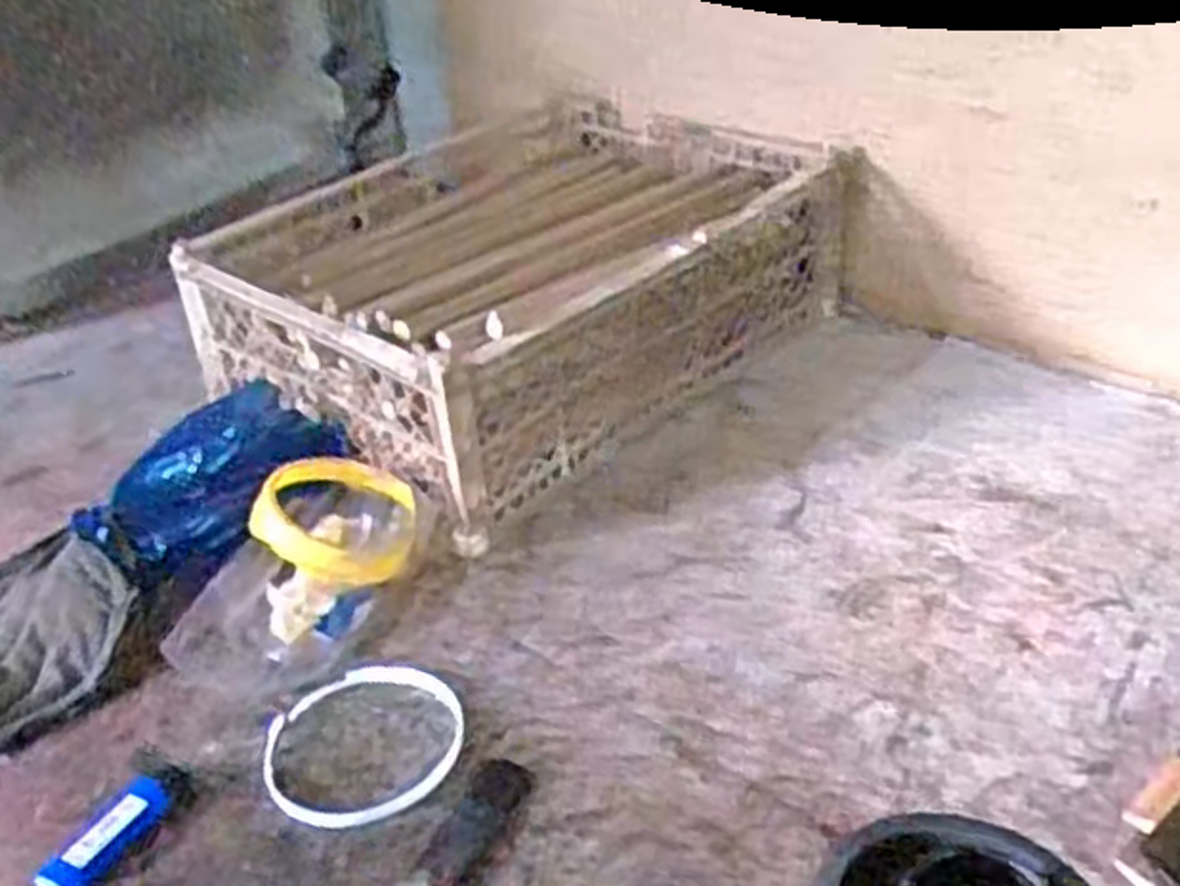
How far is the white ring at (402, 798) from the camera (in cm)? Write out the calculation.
Opposite edges: (263, 747), (463, 747)
Physical size ≈ 10.4 cm
Size in pixels = 463 - 263 = 200 px
Focal length ≈ 1220 px
Distance = focal length × physical size / size in pixels = 1220 × 10.4 / 200 = 63.4 cm
